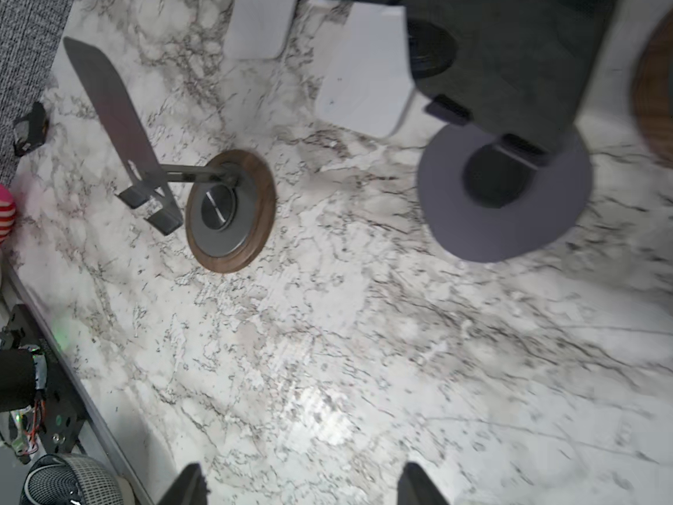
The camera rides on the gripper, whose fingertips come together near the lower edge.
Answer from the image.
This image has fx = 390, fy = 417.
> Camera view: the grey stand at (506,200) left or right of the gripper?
Right
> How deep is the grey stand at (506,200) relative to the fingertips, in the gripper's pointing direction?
Approximately 140 mm
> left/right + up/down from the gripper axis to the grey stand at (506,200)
109 mm to the right, 25 mm up
